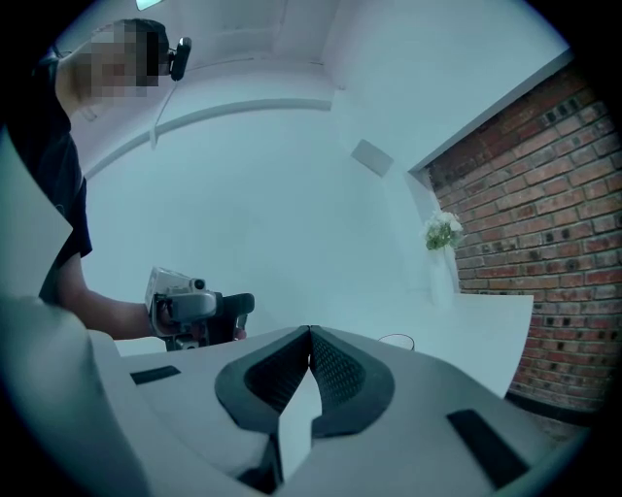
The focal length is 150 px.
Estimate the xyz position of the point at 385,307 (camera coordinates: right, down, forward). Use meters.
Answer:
(0.360, 0.273, 0.649)

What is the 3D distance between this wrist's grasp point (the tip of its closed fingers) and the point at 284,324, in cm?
50.7

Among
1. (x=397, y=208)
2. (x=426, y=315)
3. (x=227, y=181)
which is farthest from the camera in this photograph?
(x=397, y=208)

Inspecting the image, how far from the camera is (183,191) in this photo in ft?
1.702

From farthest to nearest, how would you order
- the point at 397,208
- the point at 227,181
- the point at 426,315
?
1. the point at 397,208
2. the point at 227,181
3. the point at 426,315

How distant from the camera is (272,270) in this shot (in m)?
0.564

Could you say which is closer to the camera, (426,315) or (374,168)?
(426,315)

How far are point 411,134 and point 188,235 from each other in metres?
1.119

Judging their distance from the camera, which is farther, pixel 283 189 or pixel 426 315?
pixel 283 189

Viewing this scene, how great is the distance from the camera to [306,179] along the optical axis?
0.651 m

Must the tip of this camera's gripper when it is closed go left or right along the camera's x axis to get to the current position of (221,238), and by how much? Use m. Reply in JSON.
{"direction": "left", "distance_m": 0.355}

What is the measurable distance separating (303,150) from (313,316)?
31.32 inches

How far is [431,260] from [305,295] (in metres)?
0.491

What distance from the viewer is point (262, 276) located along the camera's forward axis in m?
0.552

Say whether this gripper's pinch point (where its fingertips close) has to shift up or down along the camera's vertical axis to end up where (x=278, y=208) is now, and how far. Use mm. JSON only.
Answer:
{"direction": "up", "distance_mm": 237}

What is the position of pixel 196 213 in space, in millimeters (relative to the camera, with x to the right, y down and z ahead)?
(-490, -164, 525)

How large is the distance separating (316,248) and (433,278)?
46.9cm

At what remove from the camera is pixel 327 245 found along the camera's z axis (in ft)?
2.062

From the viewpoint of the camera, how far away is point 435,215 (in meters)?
0.407

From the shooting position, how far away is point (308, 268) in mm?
597

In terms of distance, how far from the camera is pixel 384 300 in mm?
654

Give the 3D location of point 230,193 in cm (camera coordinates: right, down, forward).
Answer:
(-35.0, -25.1, 56.8)

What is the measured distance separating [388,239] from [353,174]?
0.389 meters

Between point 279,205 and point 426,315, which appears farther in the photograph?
point 279,205

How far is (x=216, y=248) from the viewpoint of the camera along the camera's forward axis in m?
0.525

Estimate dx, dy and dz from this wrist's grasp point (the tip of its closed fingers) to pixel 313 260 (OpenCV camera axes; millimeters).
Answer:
(15, -14, 499)

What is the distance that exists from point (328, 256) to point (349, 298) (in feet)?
0.682
